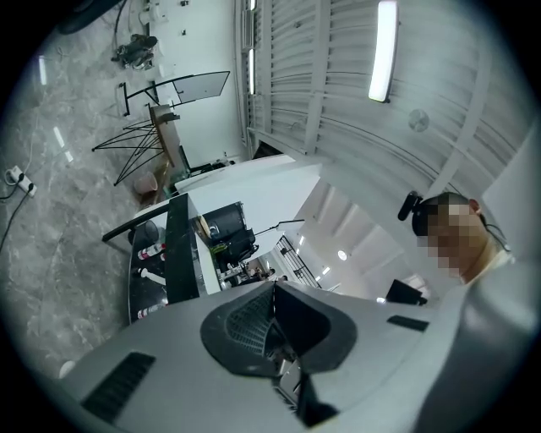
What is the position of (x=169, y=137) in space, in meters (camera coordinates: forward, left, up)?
(1.034, 1.124, 0.892)

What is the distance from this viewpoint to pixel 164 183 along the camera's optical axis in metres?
1.644

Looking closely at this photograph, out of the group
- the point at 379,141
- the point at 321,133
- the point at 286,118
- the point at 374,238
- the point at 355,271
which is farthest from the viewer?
the point at 355,271

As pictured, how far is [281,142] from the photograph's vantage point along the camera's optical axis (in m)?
2.629

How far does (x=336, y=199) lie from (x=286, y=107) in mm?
5058

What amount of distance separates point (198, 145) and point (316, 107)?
4.081 metres

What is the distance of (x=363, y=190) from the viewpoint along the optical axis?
5.059 feet

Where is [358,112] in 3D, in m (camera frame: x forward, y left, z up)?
(1.193, -1.151, 1.411)

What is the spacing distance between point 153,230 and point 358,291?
309.21 inches

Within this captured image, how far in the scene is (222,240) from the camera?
2.076m

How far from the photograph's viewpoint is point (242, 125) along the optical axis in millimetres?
3943

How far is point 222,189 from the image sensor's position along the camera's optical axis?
140.6 cm

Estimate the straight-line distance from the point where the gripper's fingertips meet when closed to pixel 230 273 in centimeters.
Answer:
94.0

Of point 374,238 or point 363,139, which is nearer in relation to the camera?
point 363,139

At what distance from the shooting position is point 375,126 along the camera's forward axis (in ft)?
3.619

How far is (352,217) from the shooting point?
5.614 meters

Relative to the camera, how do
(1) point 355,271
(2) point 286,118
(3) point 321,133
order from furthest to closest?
(1) point 355,271 > (2) point 286,118 > (3) point 321,133

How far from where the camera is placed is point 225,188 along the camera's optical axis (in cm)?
140.9

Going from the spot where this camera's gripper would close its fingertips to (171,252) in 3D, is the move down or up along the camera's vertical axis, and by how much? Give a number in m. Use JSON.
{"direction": "down", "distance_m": 0.113}

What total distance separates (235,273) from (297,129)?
2815 millimetres

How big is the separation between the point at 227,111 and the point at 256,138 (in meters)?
1.531

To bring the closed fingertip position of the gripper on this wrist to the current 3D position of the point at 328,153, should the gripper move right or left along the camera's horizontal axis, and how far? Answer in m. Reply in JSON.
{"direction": "right", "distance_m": 0.972}

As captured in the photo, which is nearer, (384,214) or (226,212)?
(384,214)

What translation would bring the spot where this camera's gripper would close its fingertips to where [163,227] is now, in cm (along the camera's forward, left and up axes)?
(114.5, 130.3, -6.0)

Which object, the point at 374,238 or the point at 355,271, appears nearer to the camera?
the point at 374,238

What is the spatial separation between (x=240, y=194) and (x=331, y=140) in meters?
1.699

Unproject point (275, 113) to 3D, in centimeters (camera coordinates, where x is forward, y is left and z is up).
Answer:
(270.2, -8.5, 266.5)
